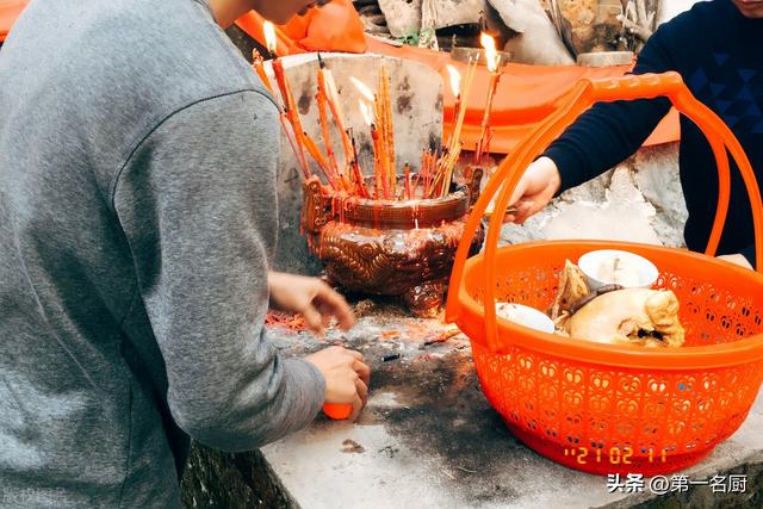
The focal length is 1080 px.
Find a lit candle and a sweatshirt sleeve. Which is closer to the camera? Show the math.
Lit candle: at (286, 97), depth ≈ 171.4 cm
Sweatshirt sleeve: at (213, 269), depth ≈ 102.1 cm
Compare the depths: 102.1 < 171.4
Closer to the camera: sweatshirt sleeve
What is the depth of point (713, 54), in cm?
160.5
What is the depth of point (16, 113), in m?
1.039
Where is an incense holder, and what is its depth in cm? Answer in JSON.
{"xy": [390, 241], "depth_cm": 166.3}
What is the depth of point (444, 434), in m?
1.377
